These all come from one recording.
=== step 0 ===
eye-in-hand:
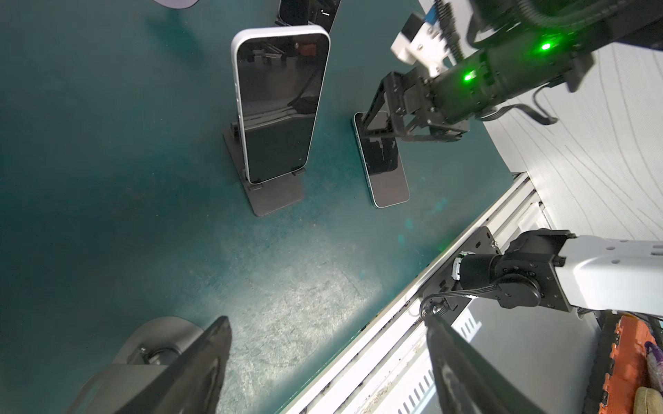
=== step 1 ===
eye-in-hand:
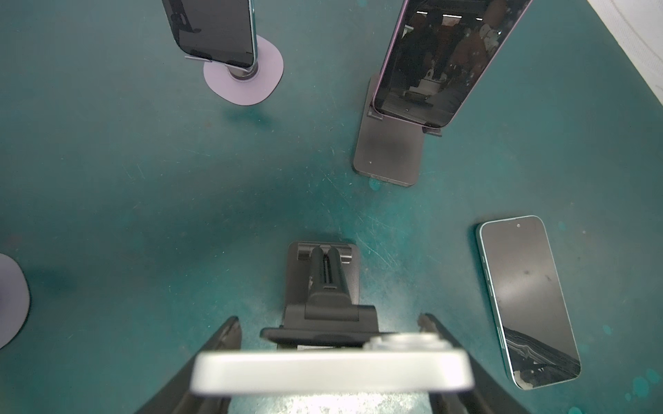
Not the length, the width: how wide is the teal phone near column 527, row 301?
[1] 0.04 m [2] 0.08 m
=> 2
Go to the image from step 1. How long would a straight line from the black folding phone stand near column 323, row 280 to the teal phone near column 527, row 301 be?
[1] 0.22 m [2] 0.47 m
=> 1
